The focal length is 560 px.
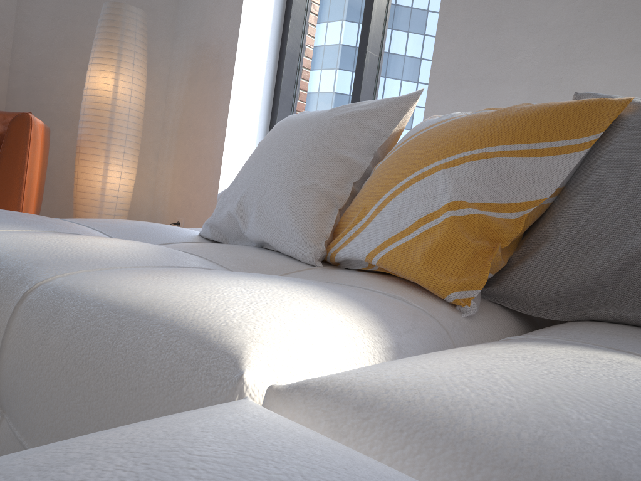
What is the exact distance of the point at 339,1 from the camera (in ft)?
11.0

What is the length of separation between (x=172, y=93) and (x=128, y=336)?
10.9 ft

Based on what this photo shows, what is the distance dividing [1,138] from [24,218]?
1.96 m

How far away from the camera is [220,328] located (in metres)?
0.52

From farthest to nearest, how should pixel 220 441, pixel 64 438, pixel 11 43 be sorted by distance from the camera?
1. pixel 11 43
2. pixel 64 438
3. pixel 220 441

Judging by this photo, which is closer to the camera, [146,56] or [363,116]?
[363,116]

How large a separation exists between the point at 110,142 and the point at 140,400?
9.55 feet

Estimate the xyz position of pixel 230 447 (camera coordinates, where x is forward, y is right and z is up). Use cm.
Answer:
(24, -4, -9)

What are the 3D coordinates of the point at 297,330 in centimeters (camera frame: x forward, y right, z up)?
(55, -2, -9)

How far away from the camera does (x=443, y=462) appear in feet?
1.11

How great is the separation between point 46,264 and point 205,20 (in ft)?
9.87

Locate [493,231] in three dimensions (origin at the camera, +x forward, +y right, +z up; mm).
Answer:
(920, 286, 16)

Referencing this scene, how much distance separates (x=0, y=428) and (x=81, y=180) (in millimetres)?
2709

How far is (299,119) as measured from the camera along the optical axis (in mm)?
1390

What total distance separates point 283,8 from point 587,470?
354 centimetres

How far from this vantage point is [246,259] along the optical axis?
3.69ft

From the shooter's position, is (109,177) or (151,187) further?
(151,187)

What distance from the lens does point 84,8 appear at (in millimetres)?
3571

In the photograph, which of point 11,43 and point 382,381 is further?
point 11,43

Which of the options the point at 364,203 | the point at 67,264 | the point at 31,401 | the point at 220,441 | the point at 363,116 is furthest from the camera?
the point at 363,116

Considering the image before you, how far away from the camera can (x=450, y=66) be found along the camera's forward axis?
2354 millimetres

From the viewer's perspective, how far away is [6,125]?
287cm

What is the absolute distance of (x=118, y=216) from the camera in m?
3.24
